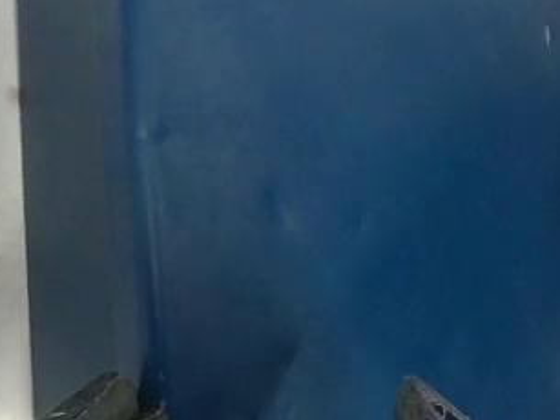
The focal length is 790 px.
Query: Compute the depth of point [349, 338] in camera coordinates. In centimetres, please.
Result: The camera sees point [349, 338] at a depth of 17.0 centimetres.
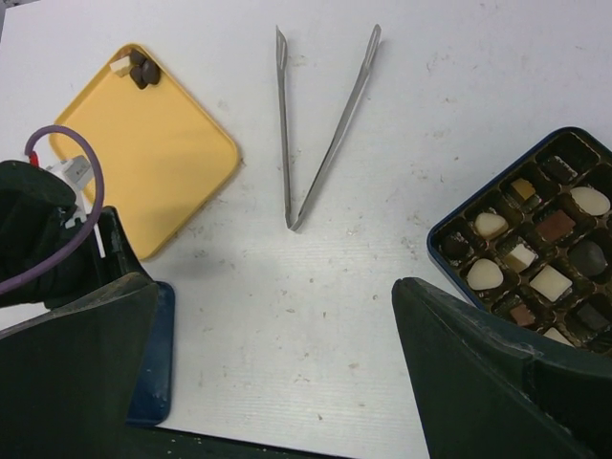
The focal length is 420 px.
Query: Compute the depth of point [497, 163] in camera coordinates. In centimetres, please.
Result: The camera sees point [497, 163] at a depth of 47.6 centimetres.
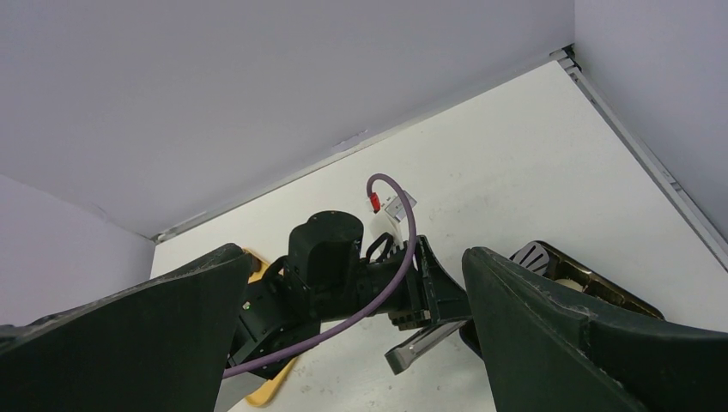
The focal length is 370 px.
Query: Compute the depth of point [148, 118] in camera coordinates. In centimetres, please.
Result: The camera sees point [148, 118] at a depth of 75.4 centimetres.
